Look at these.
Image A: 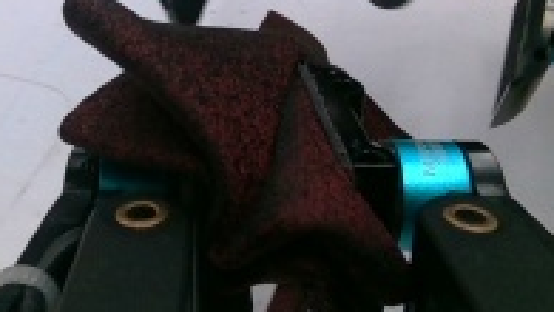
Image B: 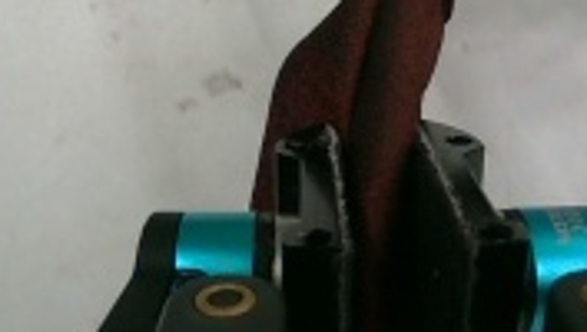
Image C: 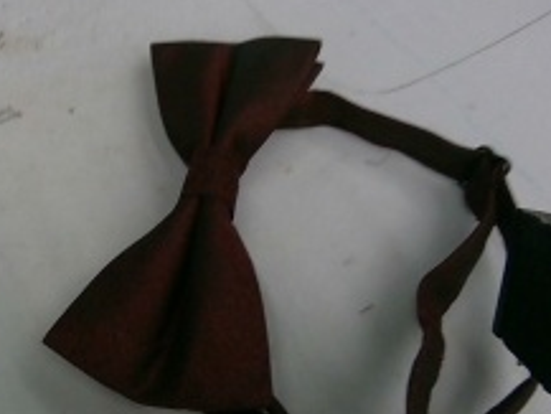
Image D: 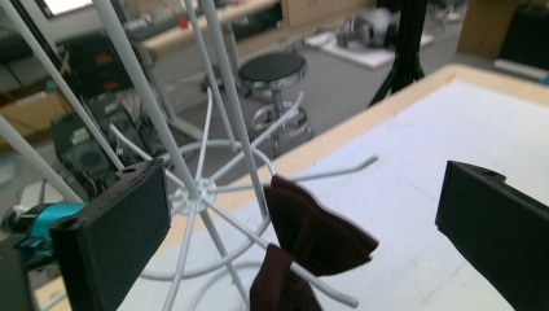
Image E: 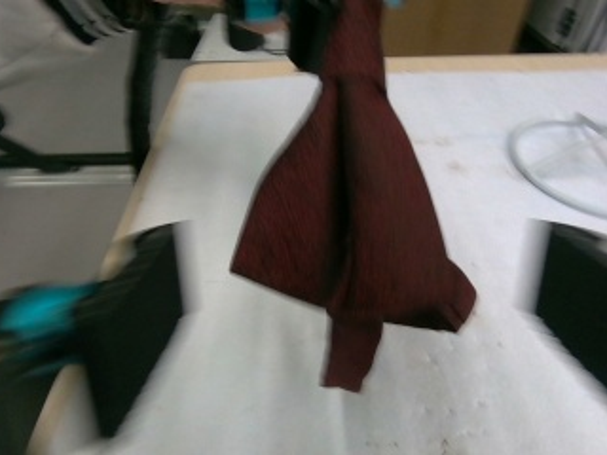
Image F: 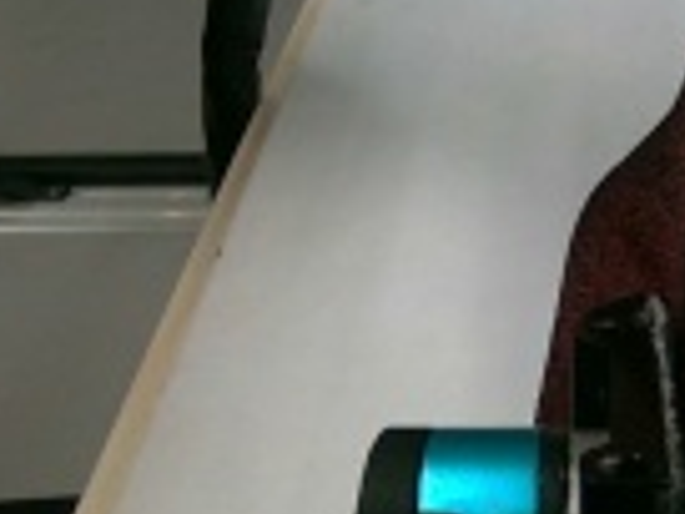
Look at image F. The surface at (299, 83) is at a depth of 42.1 centimetres.
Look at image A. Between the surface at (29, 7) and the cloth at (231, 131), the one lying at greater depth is the surface at (29, 7).
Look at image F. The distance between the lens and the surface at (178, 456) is 28.0 centimetres.
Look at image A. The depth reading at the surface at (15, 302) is 6.5 centimetres.
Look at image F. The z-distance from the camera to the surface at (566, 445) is 8.3 centimetres.
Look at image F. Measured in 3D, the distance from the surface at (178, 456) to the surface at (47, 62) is 177.1 centimetres.
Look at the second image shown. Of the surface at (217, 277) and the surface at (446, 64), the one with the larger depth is the surface at (446, 64).
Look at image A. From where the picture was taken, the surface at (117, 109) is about 8.7 centimetres away.
